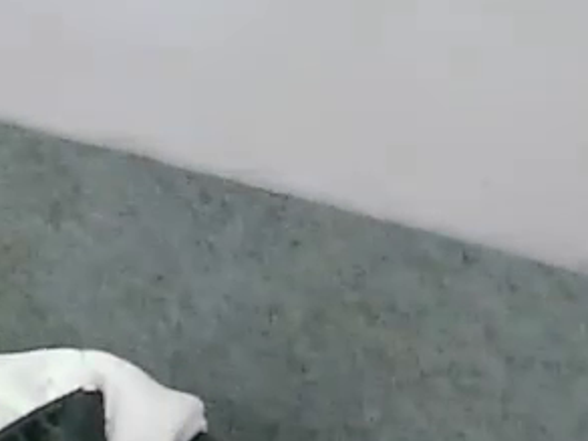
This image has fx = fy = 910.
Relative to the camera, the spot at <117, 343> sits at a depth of 17 inches.
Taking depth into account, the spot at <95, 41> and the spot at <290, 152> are 5 inches apart.
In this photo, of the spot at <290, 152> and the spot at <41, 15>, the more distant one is the spot at <290, 152>.
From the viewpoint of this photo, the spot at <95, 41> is 18 inches away.
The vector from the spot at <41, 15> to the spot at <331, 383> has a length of 9 inches.
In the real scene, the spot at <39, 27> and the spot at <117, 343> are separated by 6 inches, point to point.
